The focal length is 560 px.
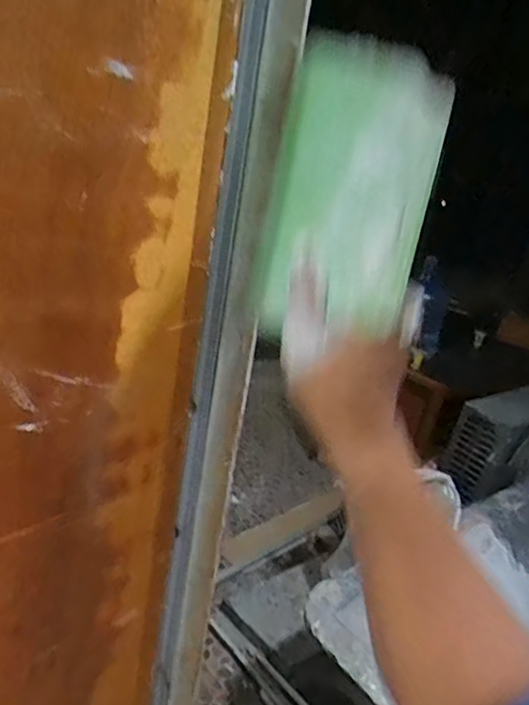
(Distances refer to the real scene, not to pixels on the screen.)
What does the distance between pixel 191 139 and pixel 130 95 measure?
4.1cm

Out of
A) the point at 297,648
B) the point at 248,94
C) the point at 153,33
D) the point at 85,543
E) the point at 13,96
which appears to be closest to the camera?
the point at 13,96

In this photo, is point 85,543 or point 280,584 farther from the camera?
point 280,584

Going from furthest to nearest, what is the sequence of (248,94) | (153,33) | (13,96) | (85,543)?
(248,94)
(85,543)
(153,33)
(13,96)

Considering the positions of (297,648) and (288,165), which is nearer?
(288,165)

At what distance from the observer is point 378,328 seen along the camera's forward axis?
305 mm

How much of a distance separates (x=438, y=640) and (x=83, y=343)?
26.3 centimetres

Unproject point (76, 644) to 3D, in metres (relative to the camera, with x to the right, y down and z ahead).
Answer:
(-0.109, 0.170, 0.328)

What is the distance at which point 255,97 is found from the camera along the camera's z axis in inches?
13.64

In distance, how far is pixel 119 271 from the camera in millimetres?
269

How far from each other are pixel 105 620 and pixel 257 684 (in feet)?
5.21

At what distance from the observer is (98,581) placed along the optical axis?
0.33 meters

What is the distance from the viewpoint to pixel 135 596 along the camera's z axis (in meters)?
0.36

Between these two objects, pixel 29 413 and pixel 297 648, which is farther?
pixel 297 648

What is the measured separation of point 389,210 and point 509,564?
6.508 feet

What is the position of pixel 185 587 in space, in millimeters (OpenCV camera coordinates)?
(-64, 189, 454)

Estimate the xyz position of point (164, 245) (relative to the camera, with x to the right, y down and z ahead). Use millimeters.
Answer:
(-51, -54, 286)

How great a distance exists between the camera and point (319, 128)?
332 millimetres

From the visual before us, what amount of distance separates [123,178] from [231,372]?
0.18 metres

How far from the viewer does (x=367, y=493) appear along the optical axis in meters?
0.33

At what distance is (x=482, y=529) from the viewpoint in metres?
1.91

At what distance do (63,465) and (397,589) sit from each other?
0.672ft

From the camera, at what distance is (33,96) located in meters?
0.21
